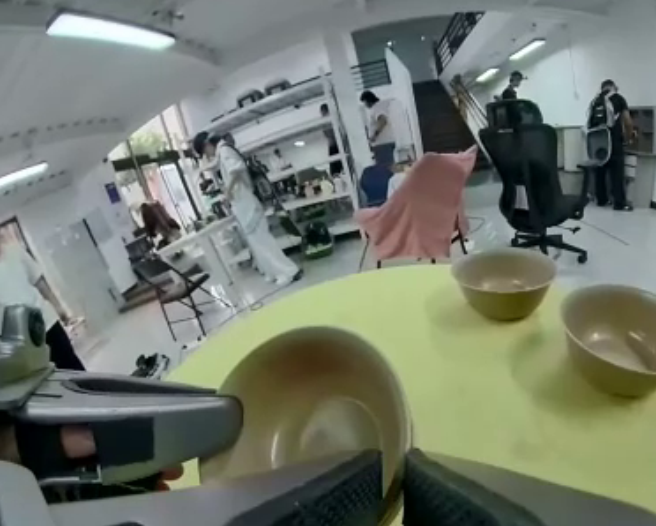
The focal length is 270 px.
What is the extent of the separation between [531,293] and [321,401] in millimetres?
208

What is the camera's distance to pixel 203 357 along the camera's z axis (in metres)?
0.396

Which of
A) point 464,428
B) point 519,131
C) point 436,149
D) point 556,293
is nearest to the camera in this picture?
point 464,428

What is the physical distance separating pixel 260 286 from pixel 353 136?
7.326ft

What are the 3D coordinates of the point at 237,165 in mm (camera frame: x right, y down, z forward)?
(-823, -883, 2452)

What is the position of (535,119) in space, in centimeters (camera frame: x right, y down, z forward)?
(102.6, -83.3, 111.5)

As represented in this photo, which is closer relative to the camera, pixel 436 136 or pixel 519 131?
pixel 519 131

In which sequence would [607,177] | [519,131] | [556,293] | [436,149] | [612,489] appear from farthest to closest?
[436,149] → [607,177] → [519,131] → [556,293] → [612,489]

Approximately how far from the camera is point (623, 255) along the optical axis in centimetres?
132.5

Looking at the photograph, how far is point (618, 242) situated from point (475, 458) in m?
2.761

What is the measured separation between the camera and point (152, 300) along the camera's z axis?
14.302 feet

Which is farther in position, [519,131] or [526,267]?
[519,131]

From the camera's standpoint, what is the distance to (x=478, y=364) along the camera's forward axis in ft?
0.656

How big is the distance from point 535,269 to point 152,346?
131.68 inches

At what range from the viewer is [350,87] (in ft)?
10.983

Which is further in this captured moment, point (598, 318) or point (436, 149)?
point (436, 149)

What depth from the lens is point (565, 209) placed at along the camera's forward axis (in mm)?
1260

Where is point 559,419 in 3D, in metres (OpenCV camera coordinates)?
(0.160, 0.105, 0.120)

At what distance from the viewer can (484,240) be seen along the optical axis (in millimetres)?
2242

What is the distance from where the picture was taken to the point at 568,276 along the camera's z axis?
1.344 metres

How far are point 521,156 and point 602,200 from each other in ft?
8.468

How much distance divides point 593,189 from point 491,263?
13.324 ft

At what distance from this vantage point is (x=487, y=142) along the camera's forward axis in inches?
57.55
